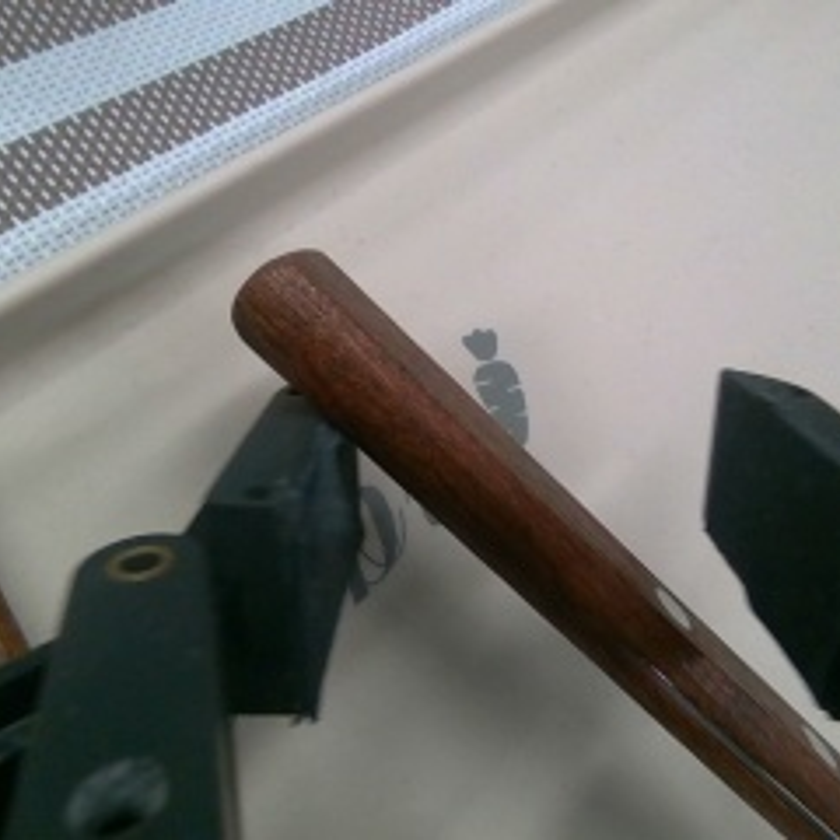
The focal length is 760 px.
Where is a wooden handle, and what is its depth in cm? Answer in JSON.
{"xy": [313, 323], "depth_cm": 7.5}
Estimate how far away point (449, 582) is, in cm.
11.1
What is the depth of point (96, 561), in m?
0.062
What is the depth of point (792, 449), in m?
0.079
